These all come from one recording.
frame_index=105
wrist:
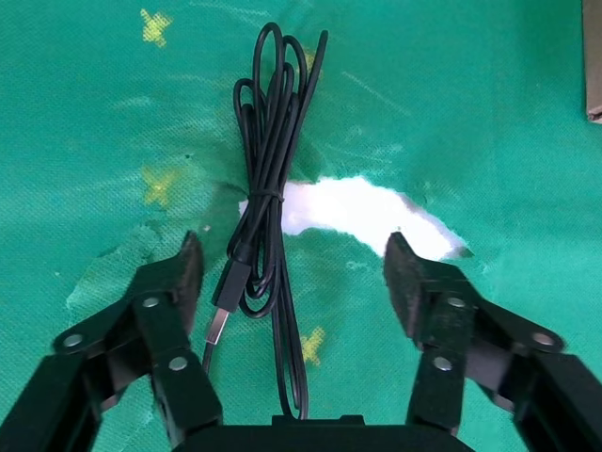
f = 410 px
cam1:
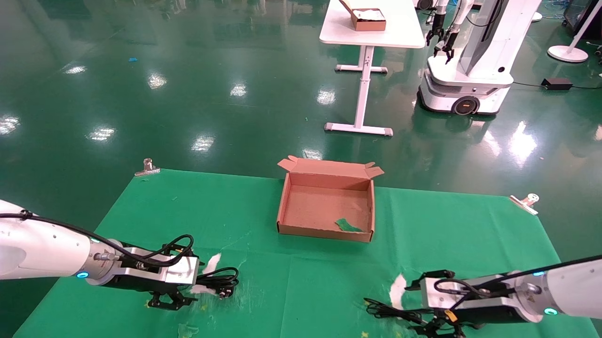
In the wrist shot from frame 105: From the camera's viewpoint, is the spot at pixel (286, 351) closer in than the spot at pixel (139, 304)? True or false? false
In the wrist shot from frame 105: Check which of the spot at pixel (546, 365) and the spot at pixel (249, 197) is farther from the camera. the spot at pixel (249, 197)
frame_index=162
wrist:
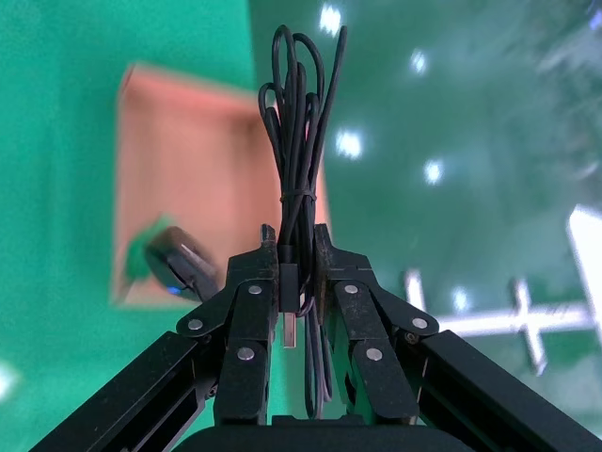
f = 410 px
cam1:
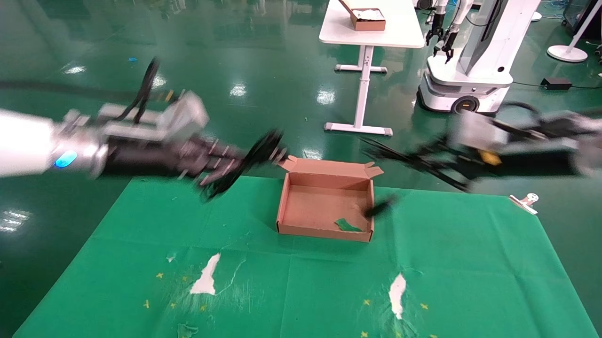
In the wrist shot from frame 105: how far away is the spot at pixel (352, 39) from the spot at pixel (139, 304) about 16.0cm
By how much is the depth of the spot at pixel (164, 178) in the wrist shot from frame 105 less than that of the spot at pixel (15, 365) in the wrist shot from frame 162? 15.3cm
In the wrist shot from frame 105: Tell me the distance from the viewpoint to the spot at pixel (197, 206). about 17.1cm
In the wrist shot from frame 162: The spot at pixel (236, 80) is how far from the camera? about 55.7cm
